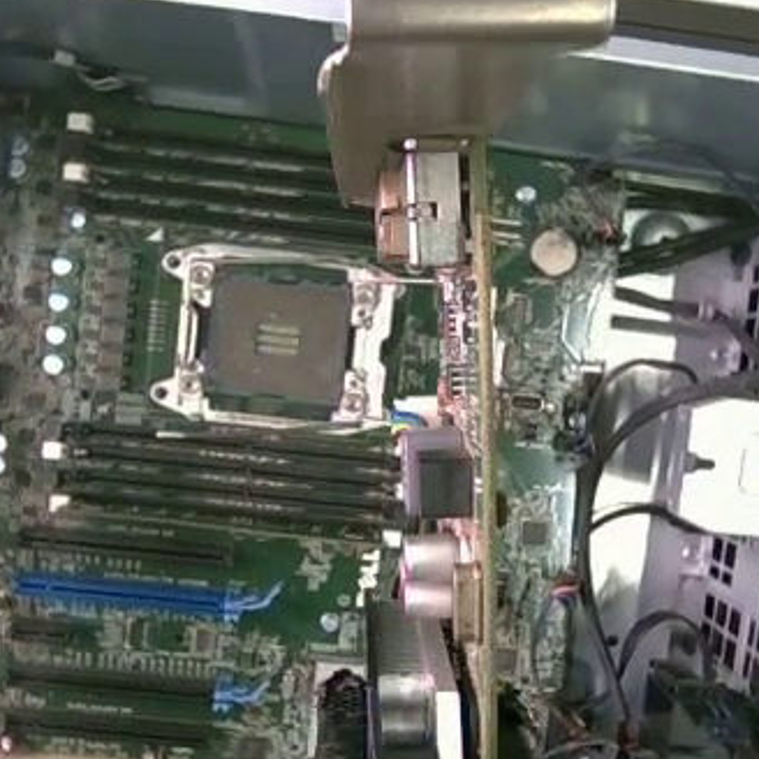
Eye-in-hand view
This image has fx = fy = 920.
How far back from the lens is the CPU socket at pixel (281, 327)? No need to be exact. Approximately 39 centimeters.
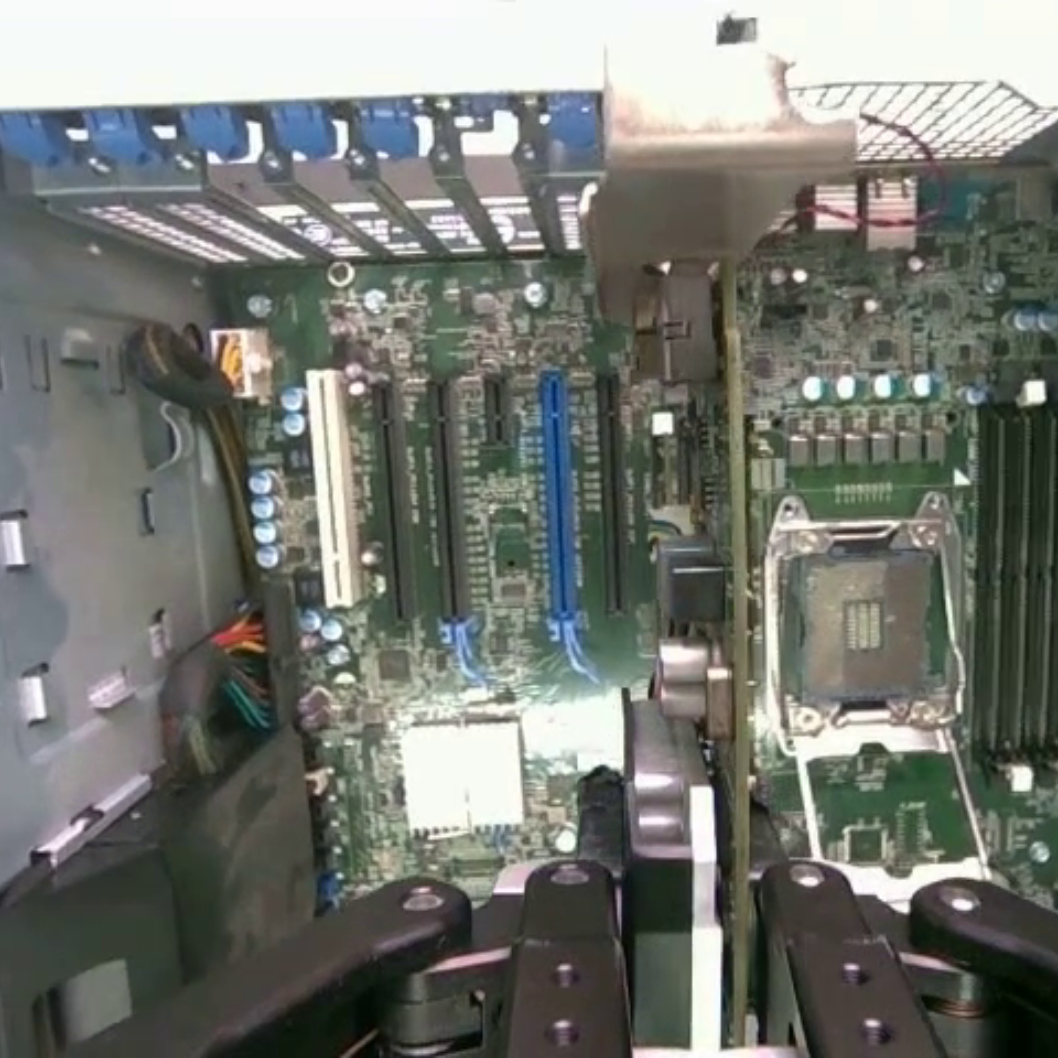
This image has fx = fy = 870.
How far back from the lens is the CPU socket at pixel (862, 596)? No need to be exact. Approximately 33 centimeters.
